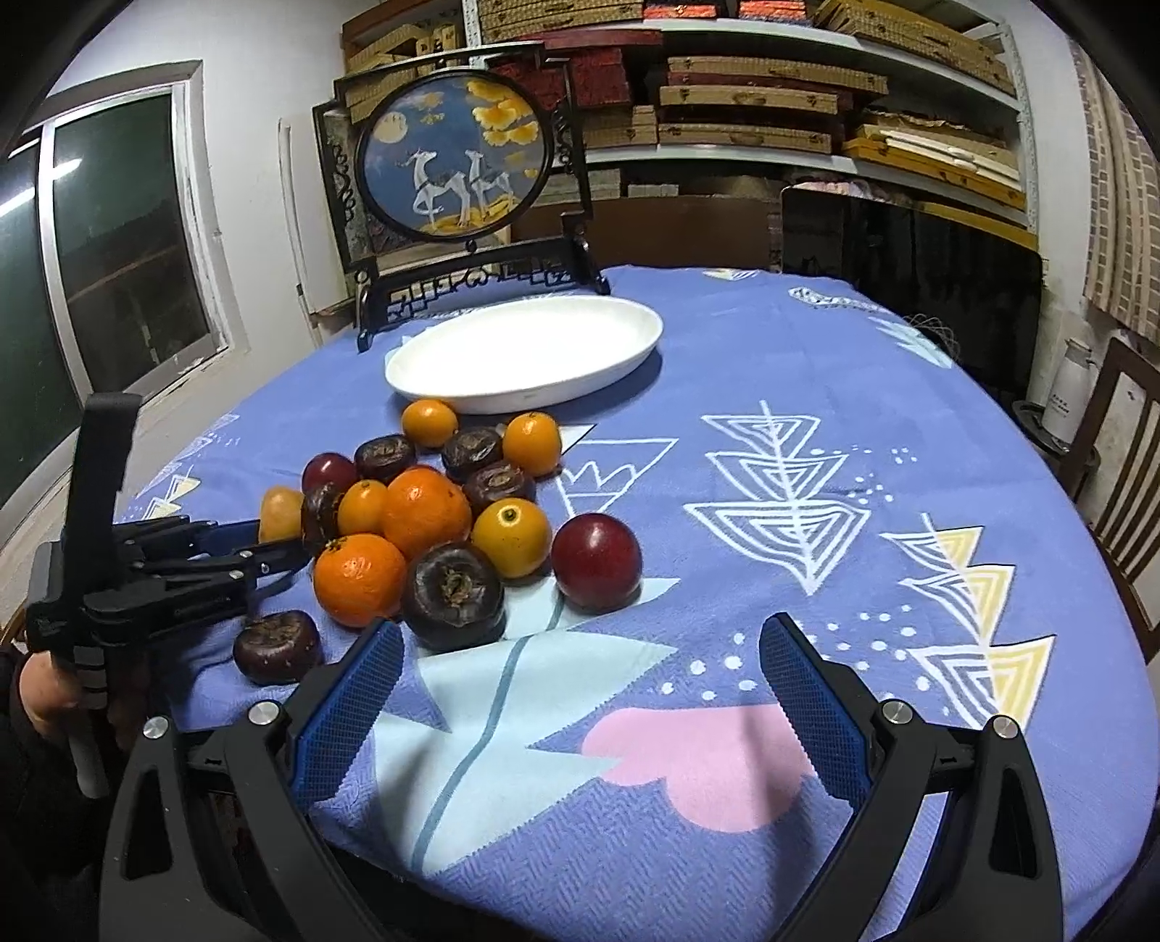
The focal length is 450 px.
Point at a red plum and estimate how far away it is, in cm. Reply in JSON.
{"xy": [597, 562], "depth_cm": 17.3}
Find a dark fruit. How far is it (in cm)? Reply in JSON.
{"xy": [454, 595], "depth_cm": 16.8}
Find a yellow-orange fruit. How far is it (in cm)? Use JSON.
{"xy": [281, 513], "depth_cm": 21.4}
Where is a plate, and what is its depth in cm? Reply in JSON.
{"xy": [508, 396], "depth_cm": 29.9}
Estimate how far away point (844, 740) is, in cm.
6.2
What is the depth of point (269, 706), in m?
0.063
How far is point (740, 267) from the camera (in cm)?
118.1
